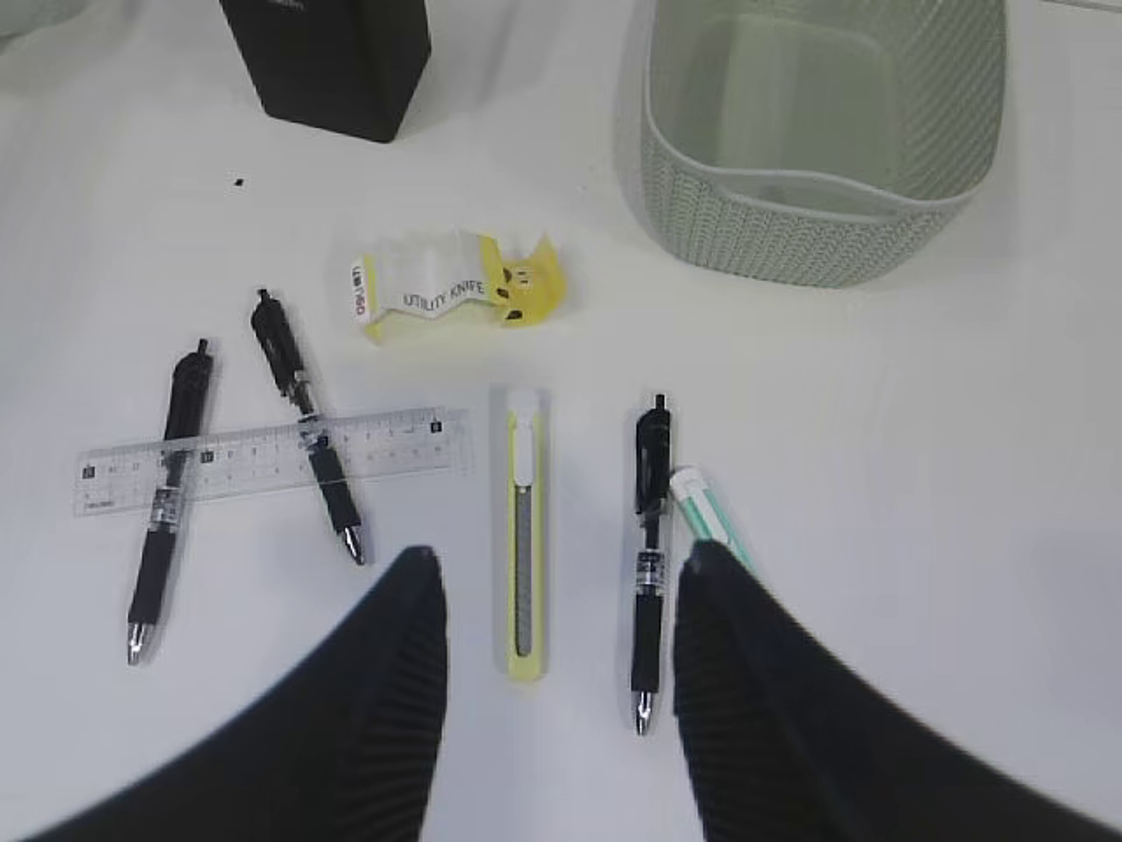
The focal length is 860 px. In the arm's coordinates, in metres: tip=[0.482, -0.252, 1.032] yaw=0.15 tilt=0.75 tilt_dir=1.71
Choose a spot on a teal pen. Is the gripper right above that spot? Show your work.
Teal pen: pixel (698, 507)
Spot straight below the gripper: (540, 643)
Error right in the picture ≈ 0.069 m
Error up in the picture ≈ 0.055 m
Picture right, in the arm's axes = (cos(yaw), sin(yaw)) = (cos(0.15), sin(0.15)) = (0.989, 0.149)
Picture up, in the arm's axes = (-sin(yaw), cos(yaw)) = (-0.149, 0.989)
Move = error right × picture right + error up × picture up = 0.069 × (0.989, 0.149) + 0.055 × (-0.149, 0.989) = (0.060, 0.065) m
New position = tip + move = (0.482, -0.252) + (0.060, 0.065) = (0.542, -0.187) m
Length of the move = √(0.060² + 0.065²) = 0.088 m
Lined up (within 0.02 m)? 0.088 ≥ 0.02, so no
